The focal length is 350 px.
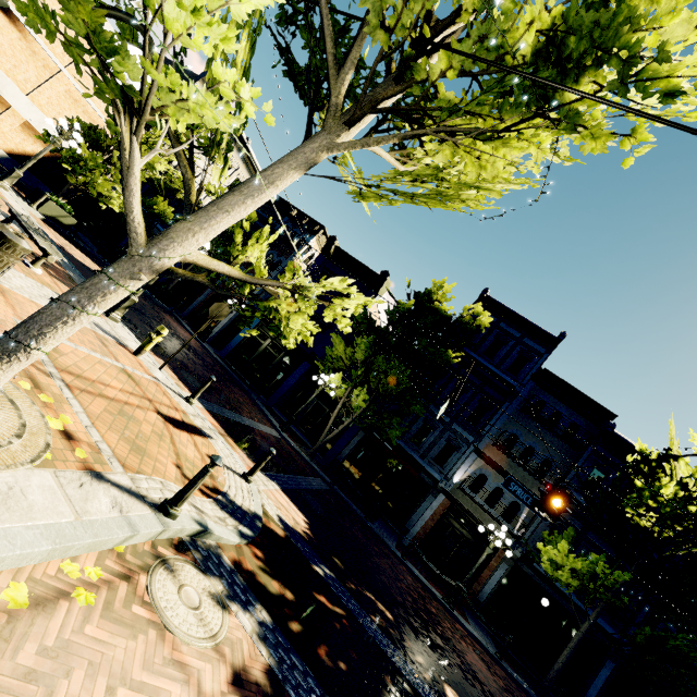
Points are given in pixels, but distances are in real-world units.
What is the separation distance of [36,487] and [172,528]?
1.51 meters

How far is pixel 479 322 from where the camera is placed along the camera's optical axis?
17.1 meters

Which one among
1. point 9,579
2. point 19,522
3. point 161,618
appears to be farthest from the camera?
point 161,618

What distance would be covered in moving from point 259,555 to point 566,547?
12.3 meters

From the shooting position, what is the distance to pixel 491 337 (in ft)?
69.6

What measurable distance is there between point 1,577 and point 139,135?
3249 mm

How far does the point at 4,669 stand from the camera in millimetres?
2053

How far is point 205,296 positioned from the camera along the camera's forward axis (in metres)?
25.7

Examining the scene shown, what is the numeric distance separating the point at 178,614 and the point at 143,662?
621 mm

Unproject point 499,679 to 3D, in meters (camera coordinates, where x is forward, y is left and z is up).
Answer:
(10.64, -4.61, -10.09)

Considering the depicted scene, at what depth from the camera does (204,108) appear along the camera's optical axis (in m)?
2.20

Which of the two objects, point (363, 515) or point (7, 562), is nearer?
point (7, 562)

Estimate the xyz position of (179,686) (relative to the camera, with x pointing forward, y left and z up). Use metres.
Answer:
(2.77, 1.35, -2.69)

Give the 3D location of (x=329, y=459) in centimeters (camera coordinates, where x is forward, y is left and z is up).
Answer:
(1964, 107, -623)

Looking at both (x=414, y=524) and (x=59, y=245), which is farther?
(x=414, y=524)

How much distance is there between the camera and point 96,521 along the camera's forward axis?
129 inches

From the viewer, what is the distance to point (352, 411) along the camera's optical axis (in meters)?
16.6

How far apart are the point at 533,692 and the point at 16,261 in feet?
61.6

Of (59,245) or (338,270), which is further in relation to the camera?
(338,270)

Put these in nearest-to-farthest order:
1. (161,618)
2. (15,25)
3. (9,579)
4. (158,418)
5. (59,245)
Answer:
1. (9,579)
2. (161,618)
3. (158,418)
4. (59,245)
5. (15,25)

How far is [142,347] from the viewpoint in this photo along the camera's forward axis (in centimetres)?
862

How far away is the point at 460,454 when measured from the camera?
62.6ft

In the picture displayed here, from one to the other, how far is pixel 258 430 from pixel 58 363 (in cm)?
863
